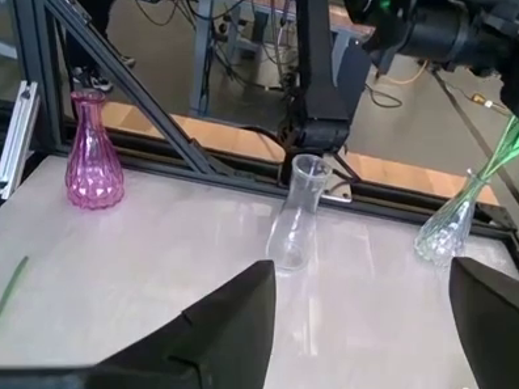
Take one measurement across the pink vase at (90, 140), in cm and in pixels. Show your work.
True size ≈ 14.7 cm
Edge pixels: (87, 89), (96, 208)
Size in pixels = √((96 − 87)² + (208 − 89)²) = 119 px
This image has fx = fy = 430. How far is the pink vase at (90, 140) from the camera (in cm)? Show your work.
Depth = focal length × true size ÷ size in pixels = 430 × 14.7 ÷ 119 = 53.1 cm
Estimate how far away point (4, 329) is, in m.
0.399
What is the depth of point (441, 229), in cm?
60.7
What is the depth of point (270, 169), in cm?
68.0
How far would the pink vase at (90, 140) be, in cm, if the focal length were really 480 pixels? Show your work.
Depth = focal length × true size ÷ size in pixels = 480 × 14.7 ÷ 119 = 59.3 cm
